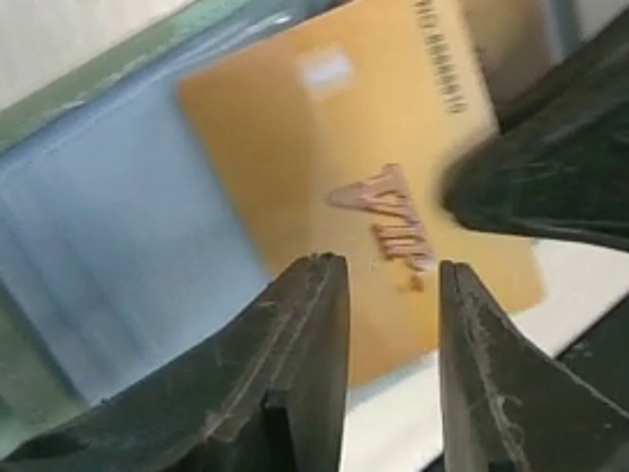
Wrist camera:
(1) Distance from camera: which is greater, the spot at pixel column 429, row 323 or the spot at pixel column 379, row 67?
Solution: The spot at pixel column 429, row 323
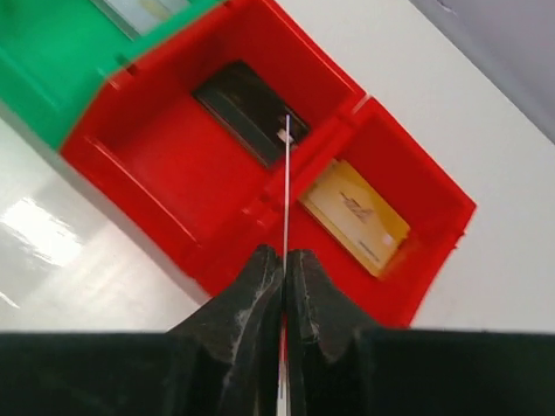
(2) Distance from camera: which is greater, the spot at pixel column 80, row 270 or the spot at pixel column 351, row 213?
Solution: The spot at pixel column 351, row 213
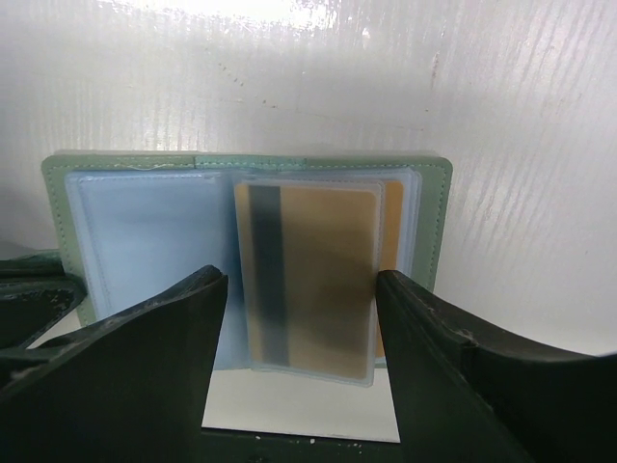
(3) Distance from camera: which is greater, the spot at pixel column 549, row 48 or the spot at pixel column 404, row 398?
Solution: The spot at pixel column 549, row 48
